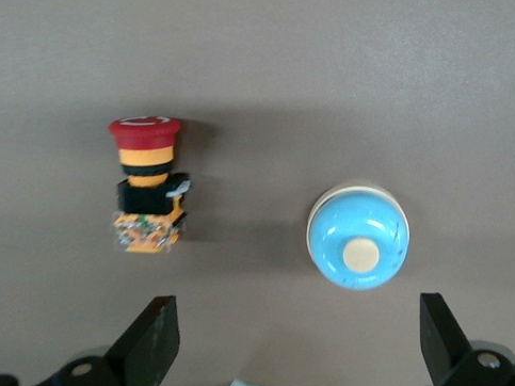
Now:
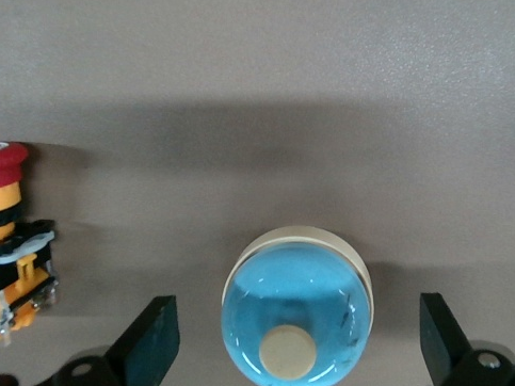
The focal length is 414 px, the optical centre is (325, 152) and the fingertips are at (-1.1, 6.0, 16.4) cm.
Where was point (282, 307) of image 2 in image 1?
[356, 227]
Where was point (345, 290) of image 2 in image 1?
[395, 221]
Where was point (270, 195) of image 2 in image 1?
[340, 160]
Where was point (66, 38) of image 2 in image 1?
[206, 48]
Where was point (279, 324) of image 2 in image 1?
[355, 238]
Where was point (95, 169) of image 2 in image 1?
[219, 138]
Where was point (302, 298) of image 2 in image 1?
[367, 224]
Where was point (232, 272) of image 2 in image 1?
[314, 211]
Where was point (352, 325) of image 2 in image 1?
[399, 241]
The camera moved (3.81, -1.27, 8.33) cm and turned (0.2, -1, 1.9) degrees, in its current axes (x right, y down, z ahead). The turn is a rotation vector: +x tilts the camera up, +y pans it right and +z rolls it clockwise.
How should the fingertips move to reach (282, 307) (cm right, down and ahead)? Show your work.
Match in image 1: (356, 227)
Lens distortion: small
Corrected for the turn = (356, 227) rotated by (-0.2, 1, -1.9) degrees = (366, 227)
Shift in x = 366 − 282 = 84 px
Pixels from centre = 366 − 325 = 41 px
Depth = (focal length × move right − pixels from centre × move ahead) / shift = (414 × 3.81 − 41 × 8.33) / 84 = (1577.34 − 341.53) / 84 = 1235.81 / 84 = 14.7 cm
Right of the camera = (x − centre x) × depth / focal length = (282 − 325) × 14.7 / 414 = -1.5 cm
Down from the camera = (y − centre y) × depth / focal length = (307 − 152) × 14.7 / 414 = 5.5 cm
Offset = (right, down, depth) − fingertips = (-1.5, 5.5, 14.7) − (-1.1, 6.0, 16.4) = (-0.4, -0.5, -1.7) cm
Would the fingertips close on that exact spot? yes
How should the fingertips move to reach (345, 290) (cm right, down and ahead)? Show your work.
Match in image 1: (395, 221)
Lens distortion: small
Corrected for the turn = (395, 221) rotated by (-0.2, 1, -1.9) degrees = (405, 220)
Shift in y = 220 − 290 = -70 px
Pixels from centre = 220 − 152 = 68 px
Depth = (focal length × move down − pixels from centre × move ahead) / shift = (414 × (-1.27) − 68 × 8.33) / (-70) = (-525.78 − 566.44) / (-70) = -1092.22 / (-70) = 15.6 cm
Right of the camera = (x − centre x) × depth / focal length = (345 − 325) × 15.6 / 414 = 0.8 cm
Down from the camera = (y − centre y) × depth / focal length = (290 − 152) × 15.6 / 414 = 5.2 cm
Offset = (right, down, depth) − fingertips = (0.8, 5.2, 15.6) − (-1.1, 6.0, 16.4) = (1.9, -0.8, -0.8) cm
Would the fingertips close on that exact spot? yes
